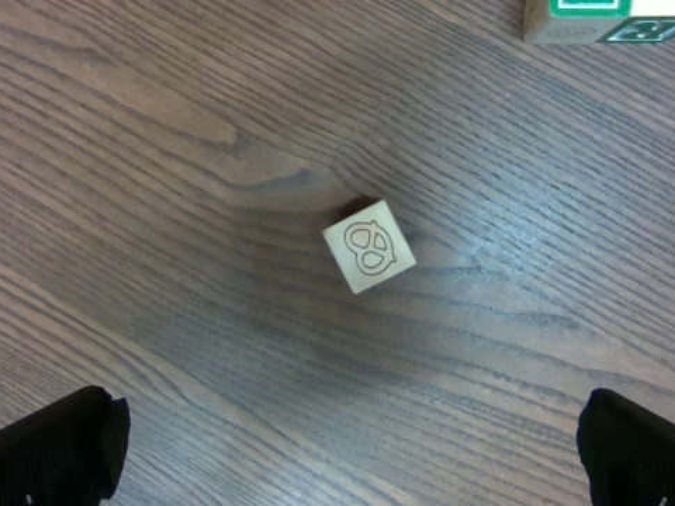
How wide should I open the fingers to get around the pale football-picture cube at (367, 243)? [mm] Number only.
29
